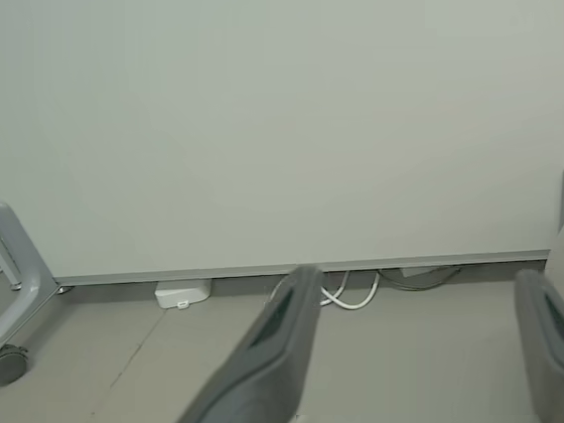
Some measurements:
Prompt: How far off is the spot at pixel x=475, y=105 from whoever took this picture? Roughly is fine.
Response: 26 in

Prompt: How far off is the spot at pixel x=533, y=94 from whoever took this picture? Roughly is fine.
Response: 25 in

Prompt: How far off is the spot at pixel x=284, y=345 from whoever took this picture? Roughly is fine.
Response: 3 in

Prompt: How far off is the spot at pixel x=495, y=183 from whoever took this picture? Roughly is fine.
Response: 28 in

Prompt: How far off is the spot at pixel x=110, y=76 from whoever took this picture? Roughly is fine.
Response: 31 in

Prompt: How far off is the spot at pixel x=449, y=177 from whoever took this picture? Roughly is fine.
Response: 28 in

